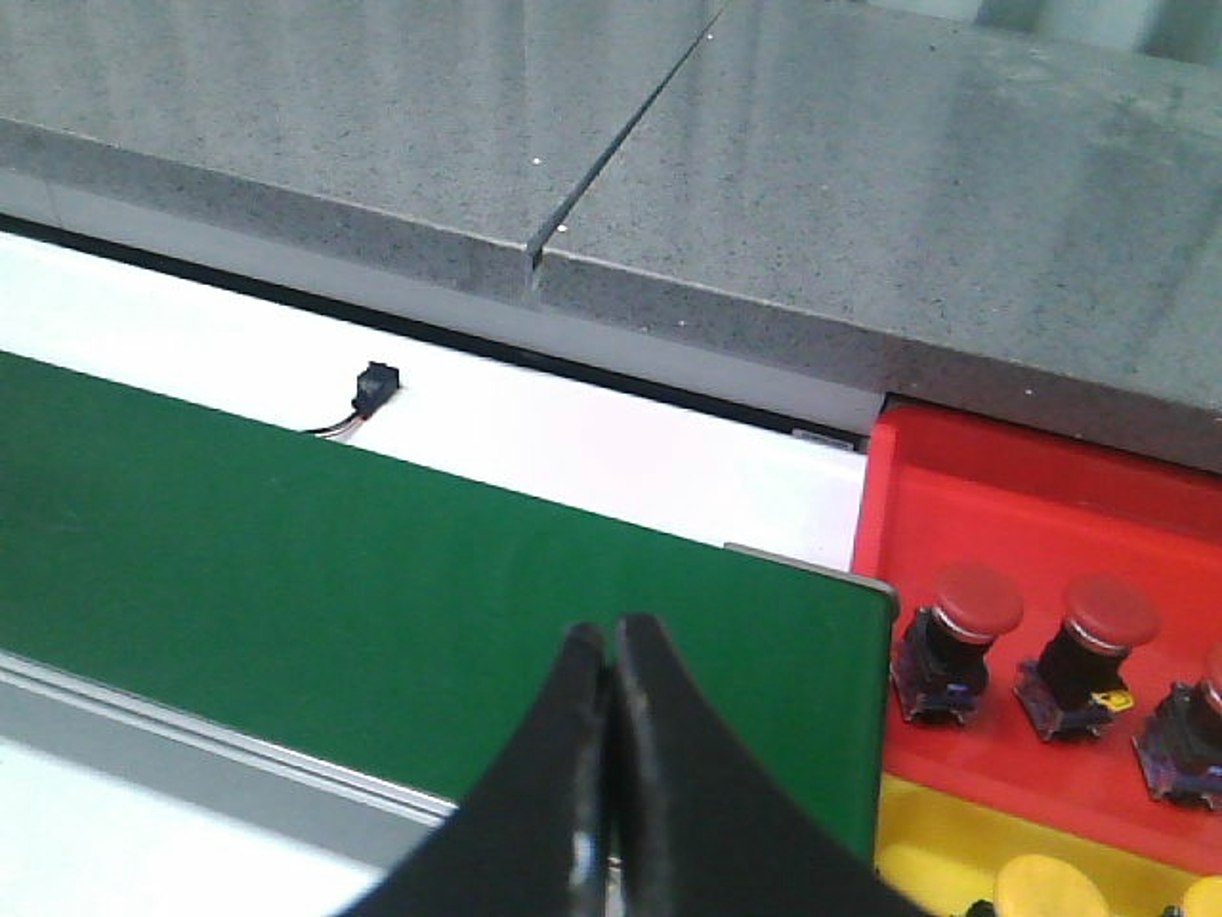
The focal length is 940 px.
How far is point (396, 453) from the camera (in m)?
0.552
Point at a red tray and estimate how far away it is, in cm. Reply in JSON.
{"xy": [1033, 505], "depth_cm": 55.9}
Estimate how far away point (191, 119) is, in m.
0.642
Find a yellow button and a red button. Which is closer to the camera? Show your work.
Yellow button: at (1037, 887), depth ≈ 30.9 cm
Red button: at (1110, 610), depth ≈ 39.9 cm
Comparison: 30.9 < 39.9
Closer: yellow button
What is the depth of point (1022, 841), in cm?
37.9
